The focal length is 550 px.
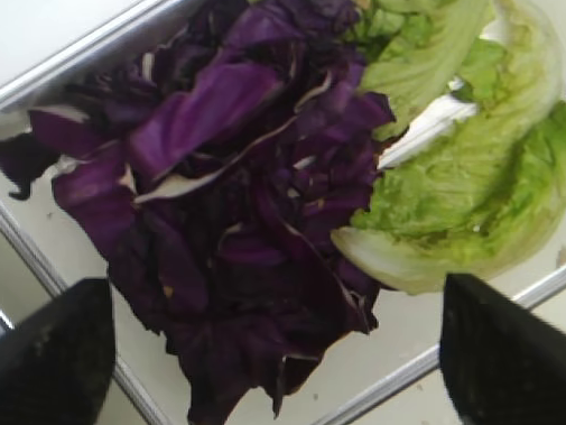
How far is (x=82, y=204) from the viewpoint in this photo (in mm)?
175

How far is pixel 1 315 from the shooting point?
7.87 inches

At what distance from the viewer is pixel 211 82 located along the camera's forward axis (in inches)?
6.22

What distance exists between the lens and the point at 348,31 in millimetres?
177

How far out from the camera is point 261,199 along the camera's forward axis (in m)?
0.182

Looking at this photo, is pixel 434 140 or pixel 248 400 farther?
pixel 248 400

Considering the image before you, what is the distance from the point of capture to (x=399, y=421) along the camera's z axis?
0.232m

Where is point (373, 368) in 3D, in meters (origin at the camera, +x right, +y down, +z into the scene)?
(0.036, 0.062, 0.225)

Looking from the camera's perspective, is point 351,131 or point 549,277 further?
point 549,277

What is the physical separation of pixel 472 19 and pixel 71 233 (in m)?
0.157

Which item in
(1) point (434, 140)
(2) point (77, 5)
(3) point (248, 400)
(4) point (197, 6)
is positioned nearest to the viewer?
(4) point (197, 6)

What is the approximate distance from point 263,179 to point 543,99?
10.4 centimetres

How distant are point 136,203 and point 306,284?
0.064 metres

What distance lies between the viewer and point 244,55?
6.27 inches

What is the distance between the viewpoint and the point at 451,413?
23.4 cm

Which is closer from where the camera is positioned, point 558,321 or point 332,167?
point 332,167

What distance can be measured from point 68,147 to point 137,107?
28 millimetres

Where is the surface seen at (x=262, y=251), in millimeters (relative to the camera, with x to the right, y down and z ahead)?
(-7, 14, 191)

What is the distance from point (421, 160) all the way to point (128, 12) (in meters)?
0.113

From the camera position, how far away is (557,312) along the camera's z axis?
23.0 cm

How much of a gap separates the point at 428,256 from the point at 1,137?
5.45 inches

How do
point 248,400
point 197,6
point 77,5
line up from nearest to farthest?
1. point 197,6
2. point 77,5
3. point 248,400

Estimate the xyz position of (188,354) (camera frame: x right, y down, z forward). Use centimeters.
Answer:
(-3.3, 4.9, 19.2)
